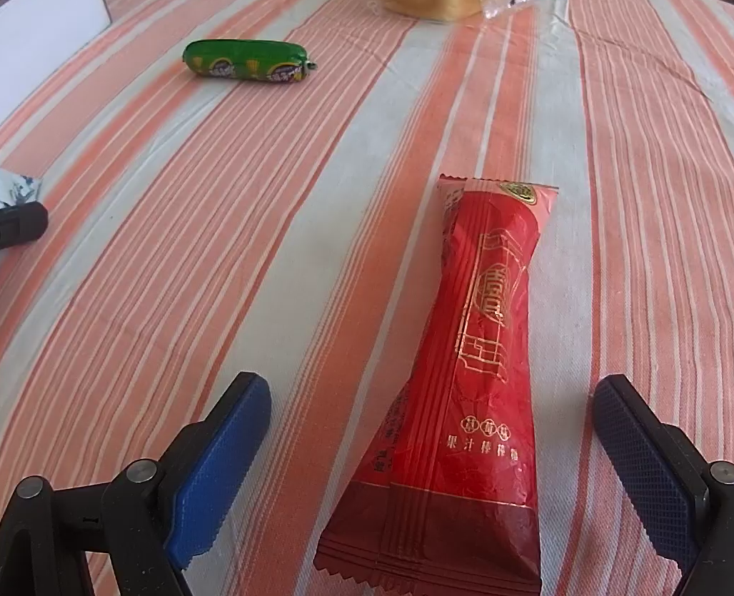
How much is the distance from the spot at pixel (718, 470) to the spot at pixel (541, 132), in millimetres?
Roughly 158 millimeters.
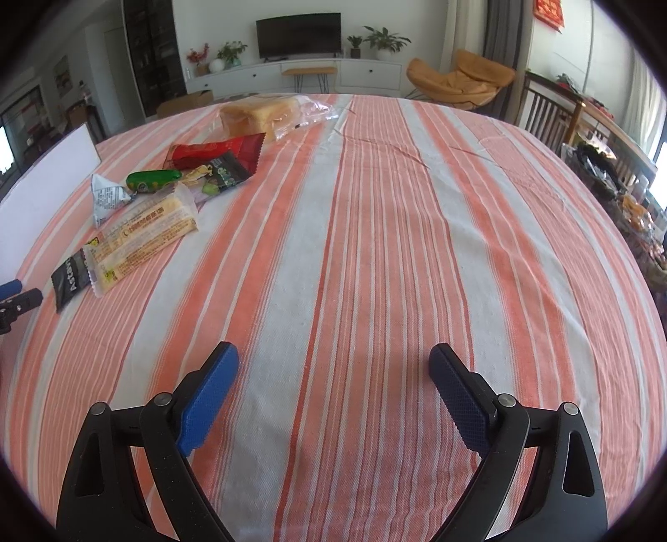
How much is the distance from the spot at pixel (441, 360) to the spot at pixel (425, 119), in millimetres?
Roughly 366 millimeters.
